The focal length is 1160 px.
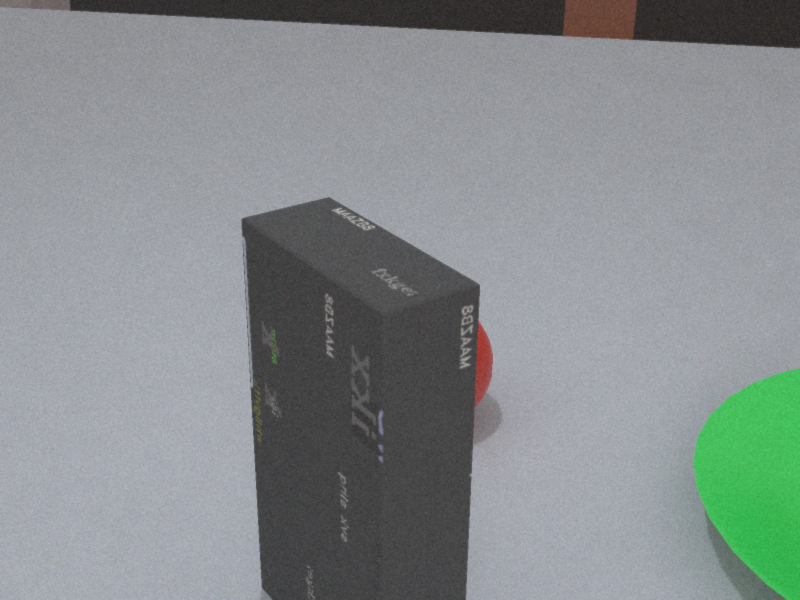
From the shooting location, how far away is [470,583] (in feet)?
1.628

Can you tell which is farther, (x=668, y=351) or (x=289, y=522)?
(x=668, y=351)

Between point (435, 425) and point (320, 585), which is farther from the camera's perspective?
point (320, 585)

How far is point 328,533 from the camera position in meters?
0.422

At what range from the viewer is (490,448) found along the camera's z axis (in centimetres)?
58.8

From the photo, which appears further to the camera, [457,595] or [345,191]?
[345,191]

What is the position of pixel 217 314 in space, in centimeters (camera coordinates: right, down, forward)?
(-11.2, 0.9, 71.7)

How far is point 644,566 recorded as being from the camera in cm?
50.7

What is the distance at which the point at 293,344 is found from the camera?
406 mm

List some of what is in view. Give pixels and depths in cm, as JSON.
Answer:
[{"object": "box", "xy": [358, 408], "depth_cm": 37.9}]

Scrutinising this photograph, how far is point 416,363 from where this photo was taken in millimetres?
366

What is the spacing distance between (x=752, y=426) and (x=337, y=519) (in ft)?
0.840

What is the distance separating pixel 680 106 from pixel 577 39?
263 millimetres

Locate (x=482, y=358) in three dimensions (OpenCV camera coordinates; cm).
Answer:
(4.1, 2.9, 58.1)

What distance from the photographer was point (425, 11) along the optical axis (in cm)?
316.0

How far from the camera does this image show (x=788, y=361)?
671mm

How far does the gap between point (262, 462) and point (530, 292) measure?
0.330 metres

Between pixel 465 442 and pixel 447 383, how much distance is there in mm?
27
